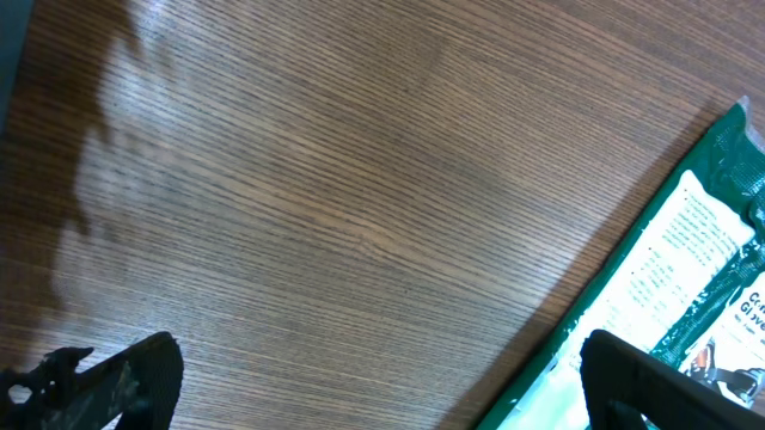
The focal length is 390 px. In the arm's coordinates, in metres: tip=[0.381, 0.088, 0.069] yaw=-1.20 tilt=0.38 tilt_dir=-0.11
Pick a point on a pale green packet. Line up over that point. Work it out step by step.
Pale green packet: pixel (686, 256)
Going straight down, the gripper lands at: (348, 268)
Offset right in the image ≈ 0.184 m
Offset up in the image ≈ -0.001 m
Image right, in the arm's axes = (cos(yaw), sin(yaw)) = (cos(-1.20), sin(-1.20)) = (0.362, -0.932)
Image up, in the arm's axes = (-sin(yaw), cos(yaw)) = (0.932, 0.362)
Move = offset right × image right + offset up × image up = 0.184 × (0.362, -0.932) + (-0.001) × (0.932, 0.362) = (0.066, -0.172) m
Target = tip + move = (0.381, 0.088) + (0.066, -0.172) = (0.447, -0.084) m
Distance to move = √(0.066² + (-0.172)²) = 0.184 m
Lined up already (within 0.02 m)? 0.184 ≥ 0.02, so no
